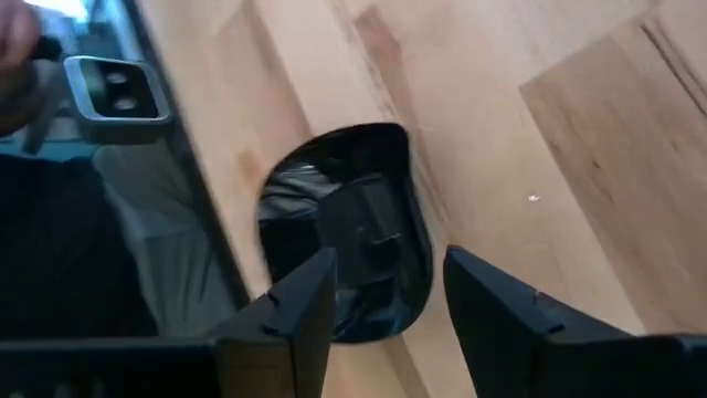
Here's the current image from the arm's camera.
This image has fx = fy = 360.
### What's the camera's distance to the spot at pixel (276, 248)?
17.1 centimeters

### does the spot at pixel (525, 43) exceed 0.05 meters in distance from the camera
yes

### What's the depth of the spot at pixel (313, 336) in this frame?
7.1 centimeters

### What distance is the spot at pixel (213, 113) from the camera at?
22.1 centimeters

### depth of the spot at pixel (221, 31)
20.7 centimeters

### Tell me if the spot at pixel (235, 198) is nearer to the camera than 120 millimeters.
no

